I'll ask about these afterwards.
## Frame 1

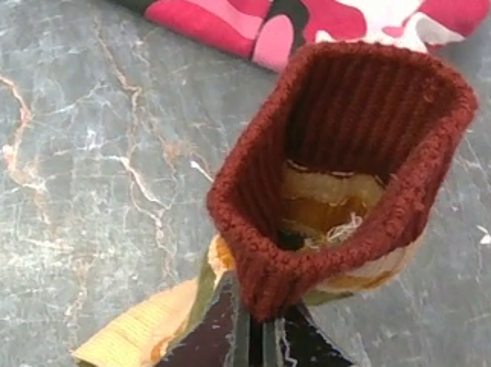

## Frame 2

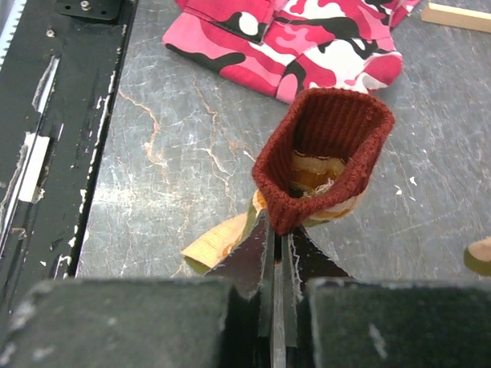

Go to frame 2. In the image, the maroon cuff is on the right.
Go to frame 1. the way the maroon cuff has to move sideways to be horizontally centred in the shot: left.
